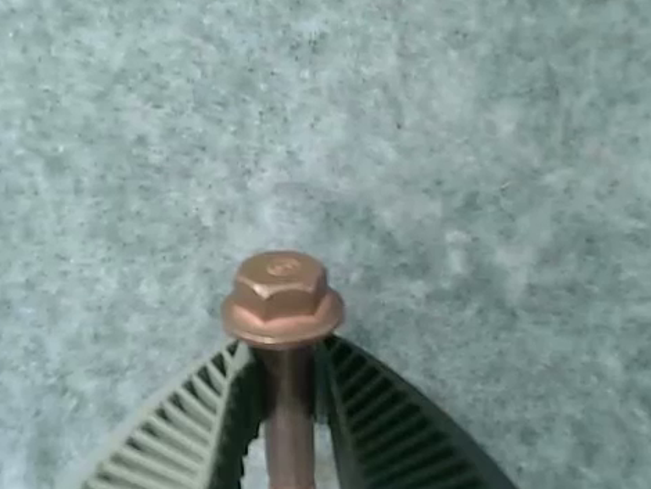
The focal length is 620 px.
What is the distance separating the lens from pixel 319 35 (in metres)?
0.154

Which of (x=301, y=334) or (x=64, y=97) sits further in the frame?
(x=64, y=97)

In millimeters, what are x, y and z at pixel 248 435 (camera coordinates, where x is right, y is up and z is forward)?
(-14, -34, 111)

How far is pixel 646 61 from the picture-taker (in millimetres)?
152

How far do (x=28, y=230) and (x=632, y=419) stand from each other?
0.149 m

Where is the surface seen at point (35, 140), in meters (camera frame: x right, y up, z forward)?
(-0.068, 0.024, 0.149)

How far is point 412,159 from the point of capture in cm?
15.1

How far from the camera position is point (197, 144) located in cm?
15.0

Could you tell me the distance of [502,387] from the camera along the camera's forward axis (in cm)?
14.7

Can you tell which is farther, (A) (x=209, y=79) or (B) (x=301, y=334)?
(A) (x=209, y=79)

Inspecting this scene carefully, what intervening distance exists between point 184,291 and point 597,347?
9.9cm

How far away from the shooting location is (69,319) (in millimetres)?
147

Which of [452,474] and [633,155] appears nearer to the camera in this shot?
[452,474]

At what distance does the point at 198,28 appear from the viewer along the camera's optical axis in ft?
0.505

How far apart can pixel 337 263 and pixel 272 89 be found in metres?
0.045

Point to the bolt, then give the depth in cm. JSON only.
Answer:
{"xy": [288, 405], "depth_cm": 11.8}

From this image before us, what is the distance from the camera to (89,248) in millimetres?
148

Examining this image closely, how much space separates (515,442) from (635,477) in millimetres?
30
